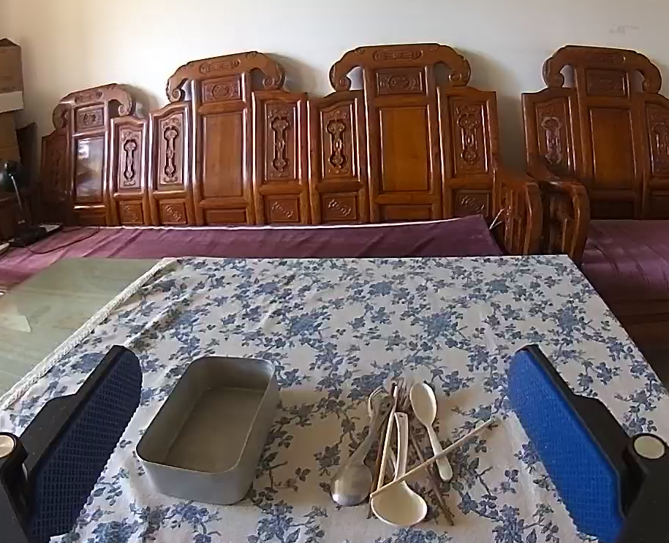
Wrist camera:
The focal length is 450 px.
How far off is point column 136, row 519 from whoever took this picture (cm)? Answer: 40 cm
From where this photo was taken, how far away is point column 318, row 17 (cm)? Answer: 154 cm
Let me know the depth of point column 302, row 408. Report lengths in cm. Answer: 58 cm
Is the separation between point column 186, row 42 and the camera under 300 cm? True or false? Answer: True
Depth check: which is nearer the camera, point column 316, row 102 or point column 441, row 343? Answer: Point column 441, row 343
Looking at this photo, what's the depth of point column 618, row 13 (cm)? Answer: 128 cm
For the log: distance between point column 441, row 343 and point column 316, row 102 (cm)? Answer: 121 cm
